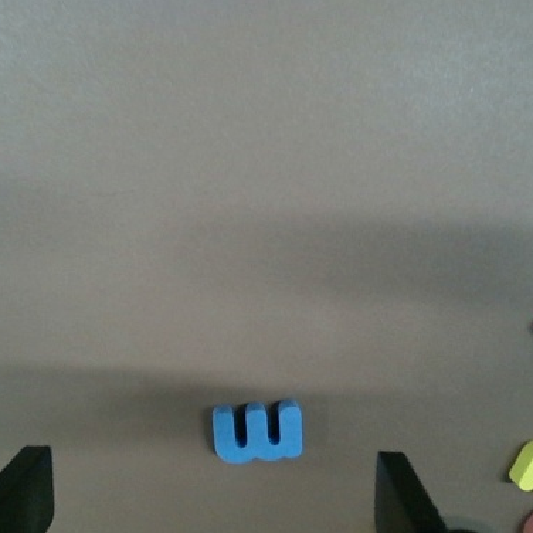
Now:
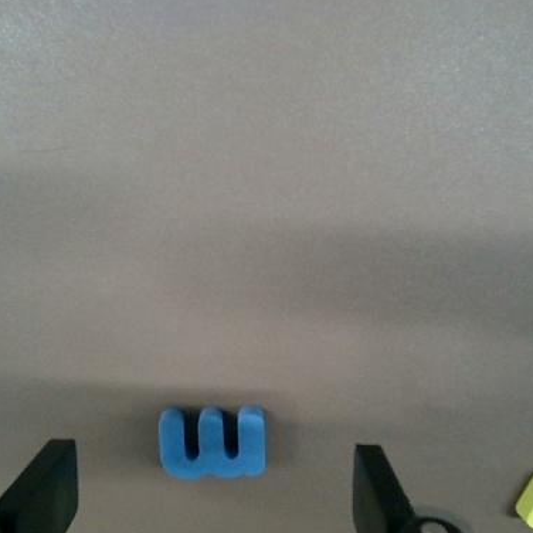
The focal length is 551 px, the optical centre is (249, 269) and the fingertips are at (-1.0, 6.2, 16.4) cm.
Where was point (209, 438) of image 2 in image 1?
[256, 429]
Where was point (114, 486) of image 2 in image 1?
[169, 471]
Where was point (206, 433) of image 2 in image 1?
[253, 425]
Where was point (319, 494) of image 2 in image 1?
[346, 470]
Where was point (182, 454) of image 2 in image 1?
[233, 443]
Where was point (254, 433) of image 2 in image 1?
[293, 423]
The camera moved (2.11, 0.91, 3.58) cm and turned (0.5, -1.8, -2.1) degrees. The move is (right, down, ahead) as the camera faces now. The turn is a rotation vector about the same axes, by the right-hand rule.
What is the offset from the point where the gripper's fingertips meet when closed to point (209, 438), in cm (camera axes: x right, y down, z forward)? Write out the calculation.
In image 1: (256, 429)
Lens distortion: small
Corrected for the turn = (256, 429) rotated by (-0.5, 1.8, 2.1) degrees = (267, 435)
Parallax in x = 267 - 209 = 58 px
Pixels from centre = 267 - 249 = 18 px
Depth = (focal length * move right - pixels from centre * move ahead) / parallax = (551 * 2.11 - 18 * 3.58) / 58 = (1162.61 - 64.44) / 58 = 1098.17 / 58 = 18.9 cm
Right of the camera = (x - centre x) * depth / focal length = (209 - 249) * 18.9 / 551 = -1.4 cm
Down from the camera = (y - centre y) * depth / focal length = (438 - 269) * 18.9 / 551 = 5.8 cm
From the fingertips = (right, down, depth) - fingertips = (-1.4, 5.8, 18.9) - (-1.0, 6.2, 16.4) = (-0.4, -0.4, 2.5) cm
Between the fingers? no
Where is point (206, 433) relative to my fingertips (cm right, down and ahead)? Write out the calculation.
In image 1: (253, 425)
Lens distortion: small
Corrected for the turn = (253, 425) rotated by (-0.5, 1.8, 2.1) degrees = (265, 431)
Parallax in x = 265 - 206 = 59 px
Pixels from centre = 265 - 249 = 16 px
Depth = (focal length * move right - pixels from centre * move ahead) / parallax = (551 * 2.11 - 16 * 3.58) / 59 = (1162.61 - 57.28) / 59 = 1105.33 / 59 = 18.7 cm
Right of the camera = (x - centre x) * depth / focal length = (206 - 249) * 18.7 / 551 = -1.5 cm
Down from the camera = (y - centre y) * depth / focal length = (433 - 269) * 18.7 / 551 = 5.6 cm
From the fingertips = (right, down, depth) - fingertips = (-1.5, 5.6, 18.7) - (-1.0, 6.2, 16.4) = (-0.5, -0.6, 2.3) cm
Between the fingers? no
